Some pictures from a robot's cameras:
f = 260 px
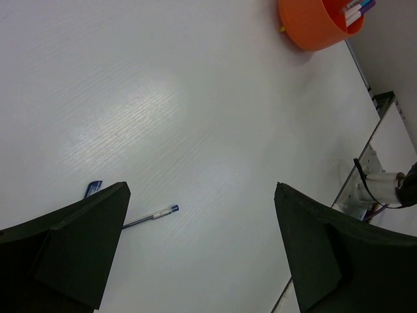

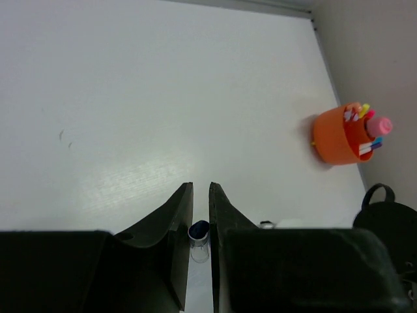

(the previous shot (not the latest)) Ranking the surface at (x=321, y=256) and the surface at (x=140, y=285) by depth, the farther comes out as the surface at (x=140, y=285).
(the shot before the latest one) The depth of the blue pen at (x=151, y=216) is 31.5 centimeters.
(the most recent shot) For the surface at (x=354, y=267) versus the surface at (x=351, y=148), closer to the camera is the surface at (x=354, y=267).
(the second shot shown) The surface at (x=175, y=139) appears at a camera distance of 43.4 centimeters.
